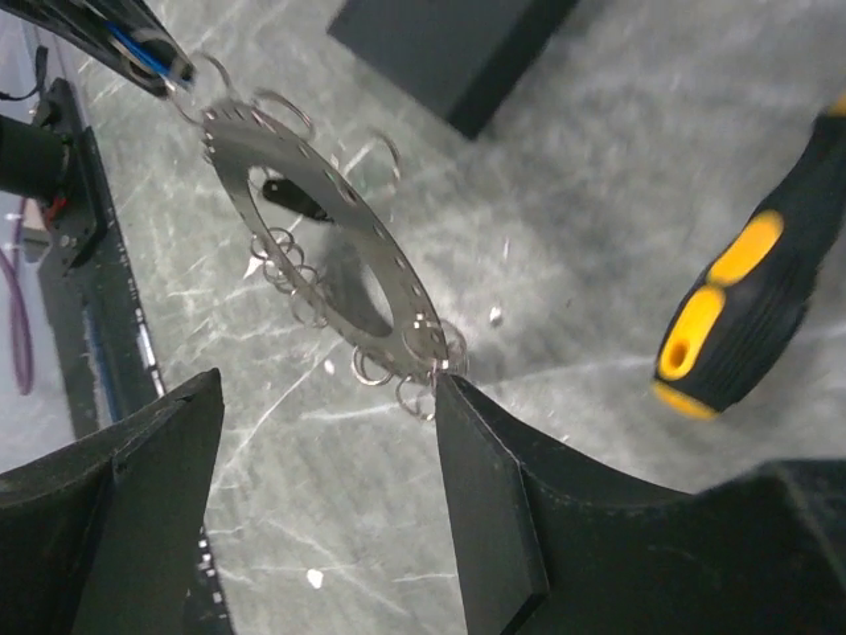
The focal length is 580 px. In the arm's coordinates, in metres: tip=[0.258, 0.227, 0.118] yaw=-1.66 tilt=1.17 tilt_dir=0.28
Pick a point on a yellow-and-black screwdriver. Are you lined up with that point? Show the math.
Yellow-and-black screwdriver: at (743, 307)
Spot straight below the gripper: (516, 395)
Error right in the image ≈ 0.082 m
Error up in the image ≈ 0.023 m
Image right, in the arm's axes = (cos(yaw), sin(yaw)) = (cos(-1.66), sin(-1.66)) = (-0.089, -0.996)
Image up, in the arm's axes = (-sin(yaw), cos(yaw)) = (0.996, -0.089)
Move = error right × image right + error up × image up = 0.082 × (-0.089, -0.996) + 0.023 × (0.996, -0.089) = (0.016, -0.084) m
Goal = tip + move = (0.258, 0.227) + (0.016, -0.084) = (0.274, 0.143) m
Length of the move = √(0.016² + (-0.084)²) = 0.086 m
Lined up (within 0.02 m)? 0.086 ≥ 0.02, so no
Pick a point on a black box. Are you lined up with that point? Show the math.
Black box: at (451, 49)
Spot straight below the gripper: (516, 395)
Error right in the image ≈ -0.010 m
Error up in the image ≈ 0.146 m
Image right, in the arm's axes = (cos(yaw), sin(yaw)) = (cos(-1.66), sin(-1.66)) = (-0.089, -0.996)
Image up, in the arm's axes = (-sin(yaw), cos(yaw)) = (0.996, -0.089)
Move = error right × image right + error up × image up = -0.010 × (-0.089, -0.996) + 0.146 × (0.996, -0.089) = (0.146, -0.003) m
Goal = tip + move = (0.258, 0.227) + (0.146, -0.003) = (0.404, 0.224) m
Length of the move = √(0.146² + (-0.003)²) = 0.146 m
Lined up (within 0.02 m)? 0.146 ≥ 0.02, so no
